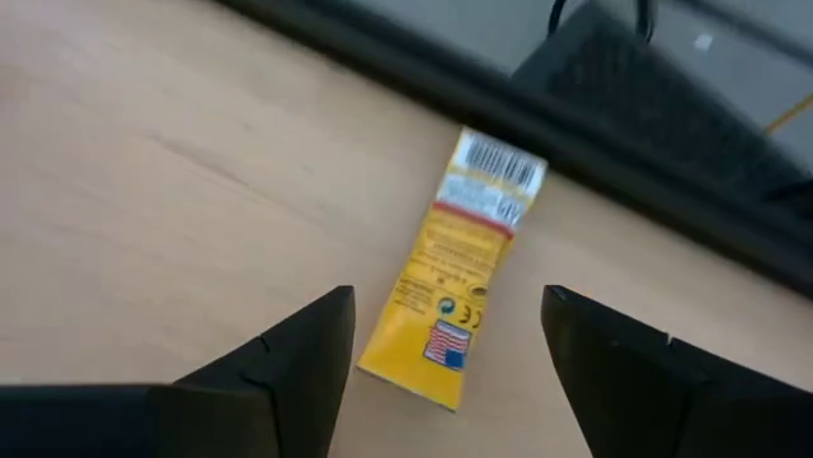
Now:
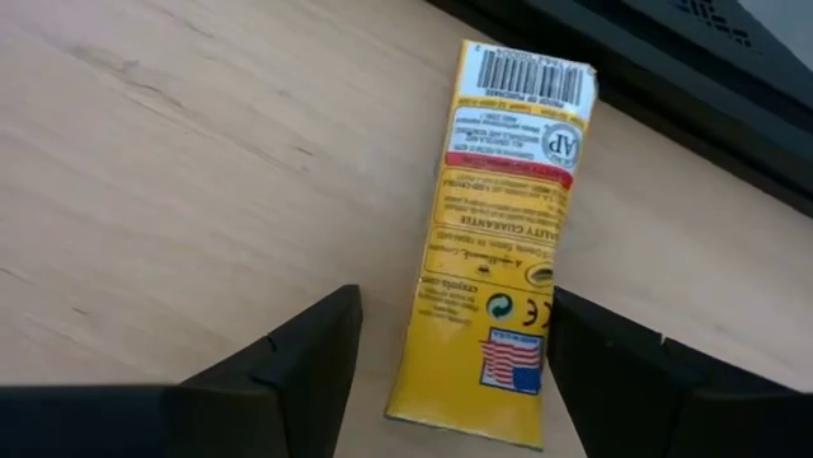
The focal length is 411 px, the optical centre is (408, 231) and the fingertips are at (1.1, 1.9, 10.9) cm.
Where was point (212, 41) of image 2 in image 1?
[268, 135]
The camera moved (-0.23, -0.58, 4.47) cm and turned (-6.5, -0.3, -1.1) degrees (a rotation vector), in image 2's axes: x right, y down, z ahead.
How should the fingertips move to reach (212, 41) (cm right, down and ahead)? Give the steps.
Match in image 1: (268, 135)
Lens distortion: small
Without the rotation = (268, 135) rotated by (6.5, 0.3, 1.1) degrees = (268, 82)
Shift in x = 268 - 212 = 56 px
Pixels from centre = 268 - 408 = -140 px
Depth = (focal length × move right - pixels from centre × move ahead) / shift = (411 × (-0.23) - (-140) × 4.47) / 56 = (-94.53 - (-625.8)) / 56 = 531.27 / 56 = 9.5 cm
Right of the camera = (x - centre x) × depth / focal length = (212 - 408) × 9.5 / 411 = -4.5 cm
Down from the camera = (y - centre y) × depth / focal length = (41 - 231) × 9.5 / 411 = -4.4 cm
From the fingertips = (right, down, depth) - fingertips = (-4.5, -4.4, 9.5) - (1.1, 1.9, 10.9) = (-5.6, -6.3, -1.4) cm
Between the fingers? no
